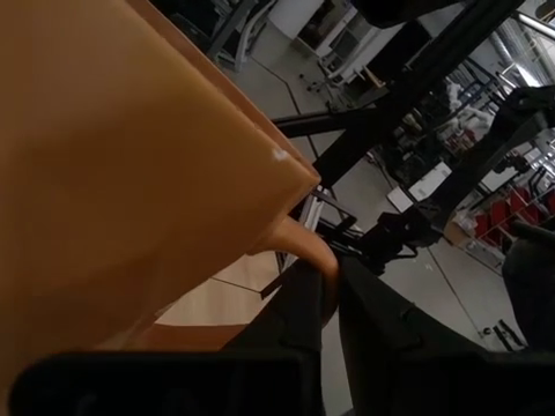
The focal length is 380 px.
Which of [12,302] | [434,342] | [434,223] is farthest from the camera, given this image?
[434,223]

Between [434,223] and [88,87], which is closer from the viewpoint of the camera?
[88,87]

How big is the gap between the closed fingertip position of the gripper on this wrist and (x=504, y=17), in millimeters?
434

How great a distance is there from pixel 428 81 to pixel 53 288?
1.475 feet

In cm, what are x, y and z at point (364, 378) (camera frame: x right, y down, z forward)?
(1.7, 3.3, 7.2)

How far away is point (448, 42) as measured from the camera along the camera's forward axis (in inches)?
16.56

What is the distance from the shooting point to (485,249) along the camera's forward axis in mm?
3823

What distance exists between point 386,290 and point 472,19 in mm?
440

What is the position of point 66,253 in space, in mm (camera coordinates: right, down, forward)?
(-44, 10, 79)

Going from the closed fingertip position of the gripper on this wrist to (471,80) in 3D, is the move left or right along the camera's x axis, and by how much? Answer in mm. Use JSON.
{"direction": "right", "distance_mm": 2223}

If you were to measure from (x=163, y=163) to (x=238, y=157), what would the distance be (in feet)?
0.05

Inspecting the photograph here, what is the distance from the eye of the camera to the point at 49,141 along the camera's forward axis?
0.07m

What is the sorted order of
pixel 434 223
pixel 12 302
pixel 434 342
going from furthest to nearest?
pixel 434 223, pixel 12 302, pixel 434 342

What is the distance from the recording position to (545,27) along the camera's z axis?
3.98m

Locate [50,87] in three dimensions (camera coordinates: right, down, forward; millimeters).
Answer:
(-38, -20, 64)

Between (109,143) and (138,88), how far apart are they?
0.039ft

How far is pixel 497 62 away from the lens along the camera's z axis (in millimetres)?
4429

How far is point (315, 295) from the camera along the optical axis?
7.8 centimetres

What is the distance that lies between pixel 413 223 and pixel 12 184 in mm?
631

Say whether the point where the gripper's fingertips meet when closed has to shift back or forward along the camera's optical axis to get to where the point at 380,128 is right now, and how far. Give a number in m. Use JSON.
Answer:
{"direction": "forward", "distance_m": 0.356}

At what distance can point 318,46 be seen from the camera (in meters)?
4.42

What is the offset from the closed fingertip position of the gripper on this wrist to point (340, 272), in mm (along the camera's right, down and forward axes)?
(1, -4, -15)

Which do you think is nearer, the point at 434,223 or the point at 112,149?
the point at 112,149

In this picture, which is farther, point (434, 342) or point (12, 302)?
point (12, 302)

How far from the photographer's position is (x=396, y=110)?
0.45m

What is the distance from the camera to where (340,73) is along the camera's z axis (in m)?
4.24

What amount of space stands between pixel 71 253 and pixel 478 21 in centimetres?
46.9
